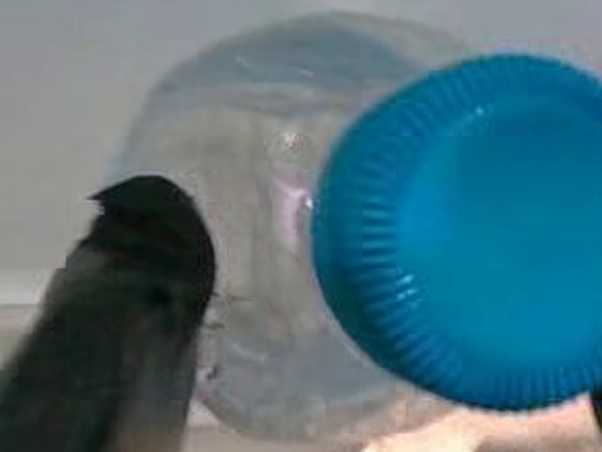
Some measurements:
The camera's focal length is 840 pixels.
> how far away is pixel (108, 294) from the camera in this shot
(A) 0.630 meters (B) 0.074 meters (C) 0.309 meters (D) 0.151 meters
B
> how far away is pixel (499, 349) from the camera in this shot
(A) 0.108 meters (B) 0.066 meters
B
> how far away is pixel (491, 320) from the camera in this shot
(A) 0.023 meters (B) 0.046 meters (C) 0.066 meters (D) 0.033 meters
C
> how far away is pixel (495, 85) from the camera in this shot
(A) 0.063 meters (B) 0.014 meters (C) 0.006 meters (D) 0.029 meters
A
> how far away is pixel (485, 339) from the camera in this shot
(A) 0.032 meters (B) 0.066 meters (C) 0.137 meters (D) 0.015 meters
B
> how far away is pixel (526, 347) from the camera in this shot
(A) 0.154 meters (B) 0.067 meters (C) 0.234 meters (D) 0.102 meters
B
